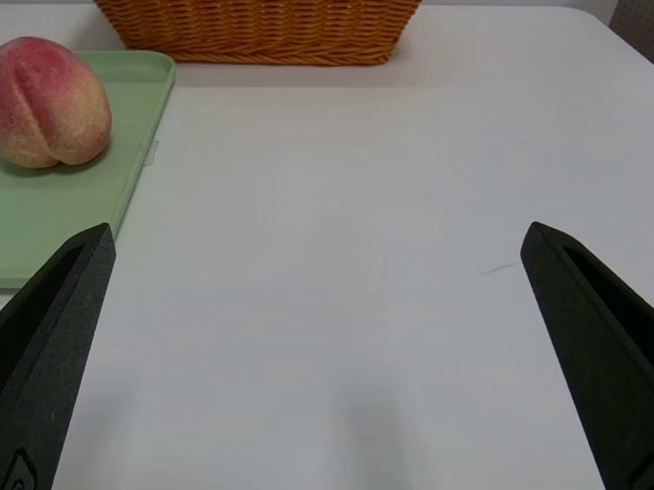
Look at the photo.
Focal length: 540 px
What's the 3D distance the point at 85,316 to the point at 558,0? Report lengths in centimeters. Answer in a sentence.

The real-world distance between the point at 85,316 and the point at 558,0 is approximately 64.6 cm.

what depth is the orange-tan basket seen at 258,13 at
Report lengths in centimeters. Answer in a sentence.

The orange-tan basket seen at 258,13 has a depth from the camera of 41.7 cm.

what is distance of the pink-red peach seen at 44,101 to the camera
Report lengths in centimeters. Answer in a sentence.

The range from the camera to the pink-red peach seen at 44,101 is 27.8 cm.

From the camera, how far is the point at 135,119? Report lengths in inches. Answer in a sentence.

The camera is separated from the point at 135,119 by 14.6 in.

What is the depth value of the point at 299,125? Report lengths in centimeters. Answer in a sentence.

The point at 299,125 appears at a camera distance of 38.1 cm.

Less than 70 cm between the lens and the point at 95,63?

yes

